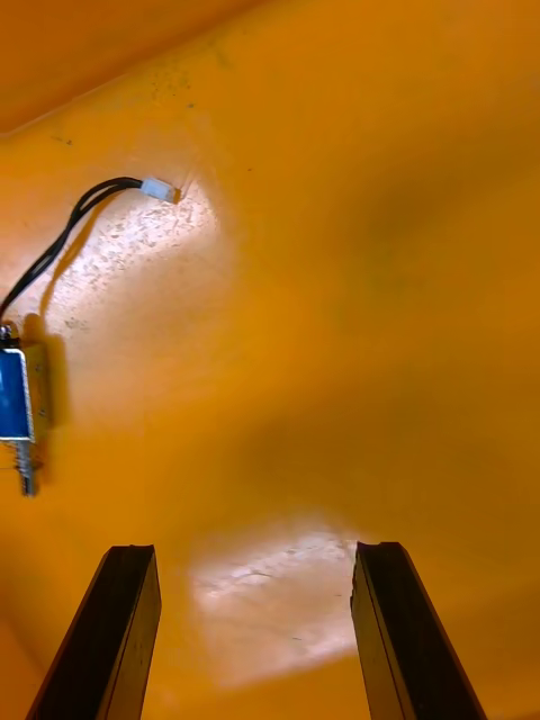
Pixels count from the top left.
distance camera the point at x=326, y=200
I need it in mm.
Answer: About 133 mm from the camera.
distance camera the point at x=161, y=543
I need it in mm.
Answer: About 160 mm from the camera.
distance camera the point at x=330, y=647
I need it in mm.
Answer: About 168 mm from the camera.
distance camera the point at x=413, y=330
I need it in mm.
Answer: About 140 mm from the camera.
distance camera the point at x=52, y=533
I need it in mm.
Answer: About 161 mm from the camera.
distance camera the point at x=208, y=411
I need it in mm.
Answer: About 149 mm from the camera.
